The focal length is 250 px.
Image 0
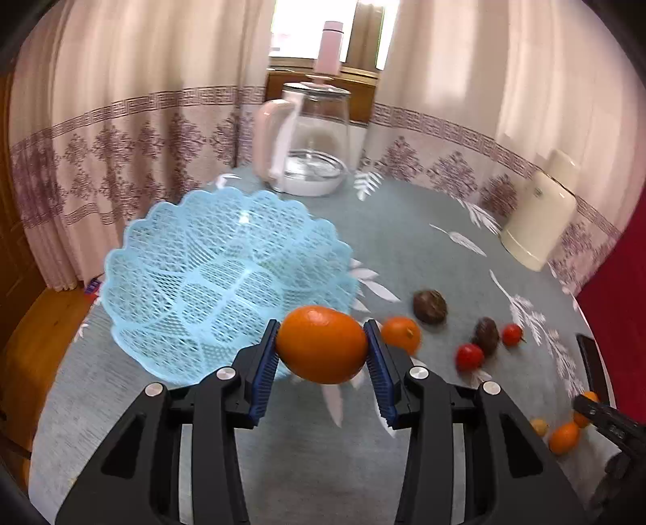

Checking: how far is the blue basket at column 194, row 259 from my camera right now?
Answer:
9.5 inches
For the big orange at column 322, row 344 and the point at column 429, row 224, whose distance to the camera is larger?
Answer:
The point at column 429, row 224
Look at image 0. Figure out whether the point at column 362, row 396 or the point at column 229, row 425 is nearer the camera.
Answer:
The point at column 229, row 425
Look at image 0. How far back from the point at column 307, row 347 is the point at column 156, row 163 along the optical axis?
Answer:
17.3 inches
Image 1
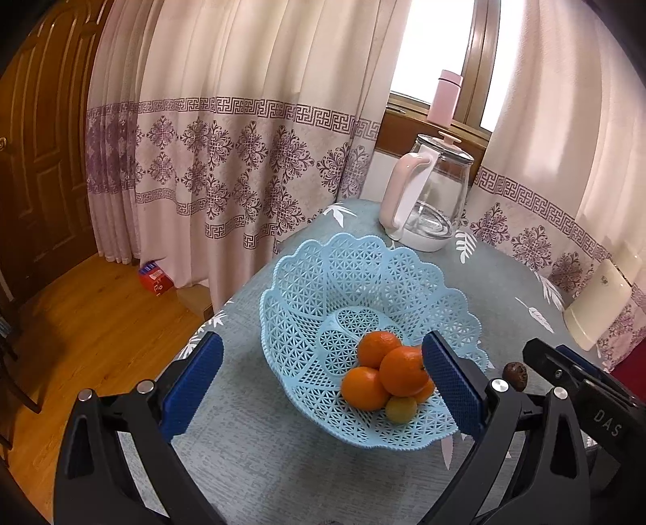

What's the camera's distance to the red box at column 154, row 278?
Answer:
40.9 inches
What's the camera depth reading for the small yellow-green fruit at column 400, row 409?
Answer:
6.2 inches
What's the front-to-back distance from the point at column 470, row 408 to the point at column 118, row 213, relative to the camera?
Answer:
35.0 inches
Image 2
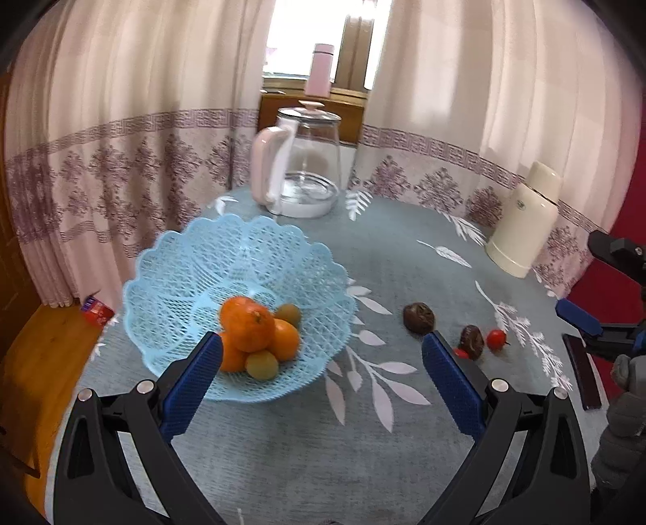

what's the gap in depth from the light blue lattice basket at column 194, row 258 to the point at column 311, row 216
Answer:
7.5 inches
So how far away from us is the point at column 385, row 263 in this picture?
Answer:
14.6 inches
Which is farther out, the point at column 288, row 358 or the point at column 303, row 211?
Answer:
The point at column 303, row 211
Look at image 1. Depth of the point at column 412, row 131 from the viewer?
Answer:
20.8 inches
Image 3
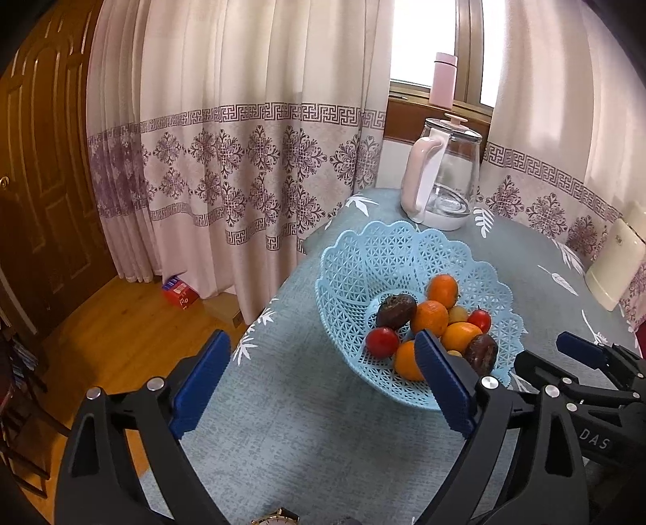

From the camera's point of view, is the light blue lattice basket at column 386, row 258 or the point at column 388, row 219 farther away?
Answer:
The point at column 388, row 219
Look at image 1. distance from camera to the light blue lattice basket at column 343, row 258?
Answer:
10.7 inches
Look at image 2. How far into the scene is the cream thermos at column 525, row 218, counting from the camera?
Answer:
14.6 inches
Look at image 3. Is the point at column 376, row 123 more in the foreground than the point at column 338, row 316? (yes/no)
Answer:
No
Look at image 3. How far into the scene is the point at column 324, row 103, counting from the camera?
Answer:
20.5 inches
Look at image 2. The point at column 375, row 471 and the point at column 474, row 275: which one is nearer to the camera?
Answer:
The point at column 375, row 471
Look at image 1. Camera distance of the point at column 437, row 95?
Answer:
18.5 inches
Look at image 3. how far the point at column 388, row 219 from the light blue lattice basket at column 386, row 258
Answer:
6.0 inches
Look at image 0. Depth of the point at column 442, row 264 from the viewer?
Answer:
12.7 inches
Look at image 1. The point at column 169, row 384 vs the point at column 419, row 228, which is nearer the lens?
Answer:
The point at column 169, row 384
